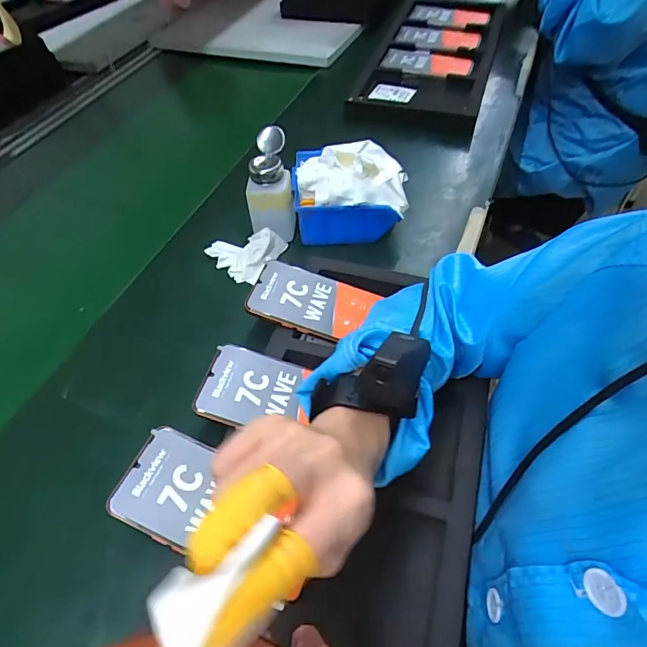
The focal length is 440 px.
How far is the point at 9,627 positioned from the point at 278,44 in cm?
99.1

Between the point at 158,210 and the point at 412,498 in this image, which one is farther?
the point at 158,210

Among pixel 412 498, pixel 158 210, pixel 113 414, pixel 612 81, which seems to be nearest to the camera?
pixel 412 498

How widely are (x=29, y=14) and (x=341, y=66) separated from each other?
85.2 cm

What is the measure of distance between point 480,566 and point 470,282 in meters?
0.22

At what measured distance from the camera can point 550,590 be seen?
228 millimetres

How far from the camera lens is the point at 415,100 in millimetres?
711

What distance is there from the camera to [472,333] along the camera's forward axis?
0.35 meters

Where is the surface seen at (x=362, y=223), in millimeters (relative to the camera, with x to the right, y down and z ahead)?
(47, -121, 533)

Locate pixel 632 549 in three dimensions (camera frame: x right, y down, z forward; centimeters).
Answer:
(14.0, 10.3, 20.0)

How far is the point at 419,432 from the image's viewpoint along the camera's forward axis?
30.5 cm

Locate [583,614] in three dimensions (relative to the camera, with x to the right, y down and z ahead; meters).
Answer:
(0.125, 0.139, 0.211)

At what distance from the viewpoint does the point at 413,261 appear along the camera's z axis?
0.54 m

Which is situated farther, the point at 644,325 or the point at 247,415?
the point at 247,415

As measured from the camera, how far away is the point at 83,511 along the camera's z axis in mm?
388

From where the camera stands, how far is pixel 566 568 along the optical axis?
225mm

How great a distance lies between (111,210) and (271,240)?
4.500 ft

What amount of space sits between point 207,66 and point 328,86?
0.984 feet

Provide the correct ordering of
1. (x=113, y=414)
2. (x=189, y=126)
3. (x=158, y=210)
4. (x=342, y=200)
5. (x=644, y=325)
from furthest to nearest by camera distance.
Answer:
(x=158, y=210), (x=189, y=126), (x=342, y=200), (x=113, y=414), (x=644, y=325)

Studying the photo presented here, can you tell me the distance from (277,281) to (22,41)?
2.674 ft

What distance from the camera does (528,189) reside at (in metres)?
0.95

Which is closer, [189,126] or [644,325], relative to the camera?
[644,325]

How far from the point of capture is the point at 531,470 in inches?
11.37
